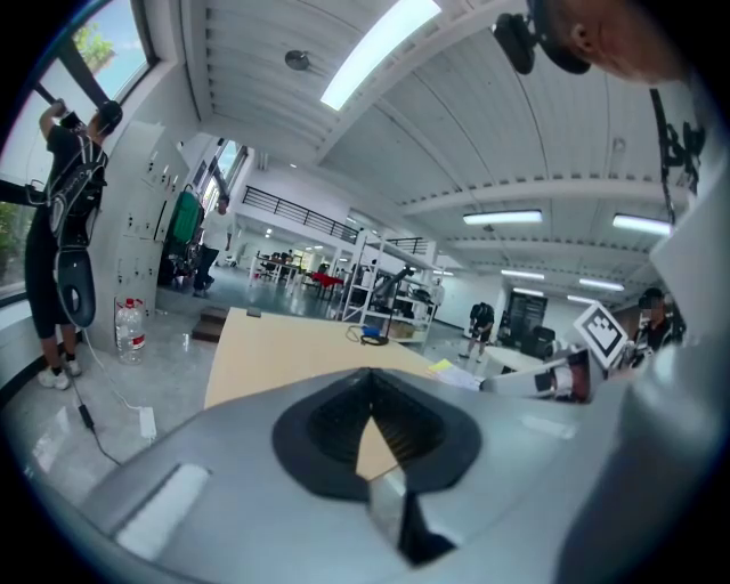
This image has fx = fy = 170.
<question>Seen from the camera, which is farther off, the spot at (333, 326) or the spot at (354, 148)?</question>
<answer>The spot at (354, 148).</answer>
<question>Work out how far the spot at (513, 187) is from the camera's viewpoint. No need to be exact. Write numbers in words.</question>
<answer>One hundred sixty-three centimetres.</answer>
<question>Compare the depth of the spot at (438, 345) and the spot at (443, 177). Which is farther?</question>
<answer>The spot at (438, 345).</answer>
